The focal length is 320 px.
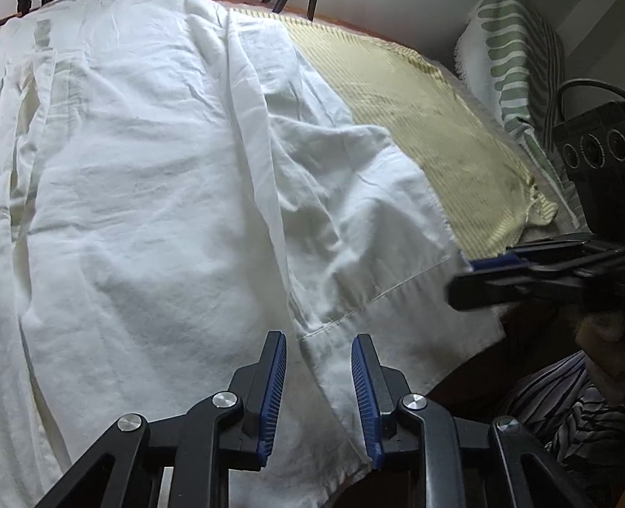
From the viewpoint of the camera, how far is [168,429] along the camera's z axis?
0.068 m

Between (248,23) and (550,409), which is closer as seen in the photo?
(550,409)

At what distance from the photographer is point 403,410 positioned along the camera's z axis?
0.072m

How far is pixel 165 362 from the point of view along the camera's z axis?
0.117 meters

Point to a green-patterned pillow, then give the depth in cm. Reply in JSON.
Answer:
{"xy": [511, 46], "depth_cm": 56.4}

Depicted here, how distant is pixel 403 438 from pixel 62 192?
186 mm

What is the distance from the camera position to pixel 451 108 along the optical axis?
1.483 feet

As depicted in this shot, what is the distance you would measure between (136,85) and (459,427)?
0.282m

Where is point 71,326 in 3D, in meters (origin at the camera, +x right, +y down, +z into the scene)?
(-0.097, 0.029, 0.097)

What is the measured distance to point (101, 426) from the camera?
82 mm

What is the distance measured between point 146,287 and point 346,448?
0.398 ft

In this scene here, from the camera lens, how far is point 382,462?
0.208 ft

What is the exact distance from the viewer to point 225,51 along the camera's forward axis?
0.792ft

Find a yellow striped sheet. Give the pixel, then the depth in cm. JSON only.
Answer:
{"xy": [439, 118], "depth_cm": 39.0}

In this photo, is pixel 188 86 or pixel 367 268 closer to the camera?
pixel 367 268

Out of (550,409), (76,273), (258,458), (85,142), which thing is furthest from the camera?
(550,409)

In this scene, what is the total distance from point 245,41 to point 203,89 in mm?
96

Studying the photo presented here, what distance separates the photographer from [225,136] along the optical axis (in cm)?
19.6

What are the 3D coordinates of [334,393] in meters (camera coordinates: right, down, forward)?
(0.010, 0.065, 0.136)

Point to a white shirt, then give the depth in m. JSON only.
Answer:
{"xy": [147, 190], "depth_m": 0.154}
